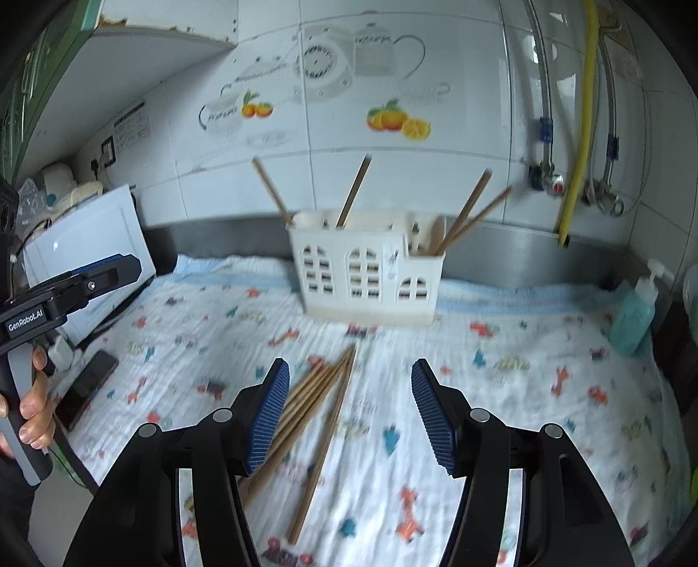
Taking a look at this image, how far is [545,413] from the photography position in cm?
22.1

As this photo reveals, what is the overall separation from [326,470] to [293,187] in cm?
43.5

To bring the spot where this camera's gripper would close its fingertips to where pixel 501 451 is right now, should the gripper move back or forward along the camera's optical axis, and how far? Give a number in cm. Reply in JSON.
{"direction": "back", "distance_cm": 7.3}

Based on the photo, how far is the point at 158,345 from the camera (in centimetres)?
35.1

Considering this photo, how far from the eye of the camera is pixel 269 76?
329mm

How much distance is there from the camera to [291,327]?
1.240 ft

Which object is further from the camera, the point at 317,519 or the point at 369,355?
the point at 369,355

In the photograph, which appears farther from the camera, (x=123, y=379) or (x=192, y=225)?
(x=192, y=225)

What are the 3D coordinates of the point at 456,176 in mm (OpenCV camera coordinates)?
(172, -191, 374)

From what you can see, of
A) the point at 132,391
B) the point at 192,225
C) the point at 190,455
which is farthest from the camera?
the point at 192,225

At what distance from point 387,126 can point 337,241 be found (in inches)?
8.59

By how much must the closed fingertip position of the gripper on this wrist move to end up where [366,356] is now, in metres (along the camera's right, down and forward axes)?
(0.021, 0.036, 0.196)

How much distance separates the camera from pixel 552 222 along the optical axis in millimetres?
361

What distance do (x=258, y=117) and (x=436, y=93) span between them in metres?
0.30

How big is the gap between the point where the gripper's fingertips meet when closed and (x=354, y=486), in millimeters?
146

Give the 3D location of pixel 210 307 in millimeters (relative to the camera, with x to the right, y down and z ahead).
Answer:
(-242, 18, 431)

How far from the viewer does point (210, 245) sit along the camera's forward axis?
0.53m

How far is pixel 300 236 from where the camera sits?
1.048ft

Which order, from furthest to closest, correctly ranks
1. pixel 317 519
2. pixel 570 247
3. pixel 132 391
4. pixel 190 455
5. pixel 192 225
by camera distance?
1. pixel 192 225
2. pixel 570 247
3. pixel 132 391
4. pixel 317 519
5. pixel 190 455

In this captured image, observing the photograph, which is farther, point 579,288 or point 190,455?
point 579,288

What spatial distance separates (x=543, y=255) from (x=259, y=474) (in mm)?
516

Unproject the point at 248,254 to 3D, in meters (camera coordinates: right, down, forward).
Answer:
(-0.205, -0.086, 0.521)

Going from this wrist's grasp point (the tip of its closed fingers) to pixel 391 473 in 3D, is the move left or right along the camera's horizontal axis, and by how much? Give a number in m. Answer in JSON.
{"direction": "right", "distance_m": 0.038}

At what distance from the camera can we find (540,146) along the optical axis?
298mm

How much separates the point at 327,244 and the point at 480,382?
0.24m

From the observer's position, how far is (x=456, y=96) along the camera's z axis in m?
0.30

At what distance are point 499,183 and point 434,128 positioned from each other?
0.449ft
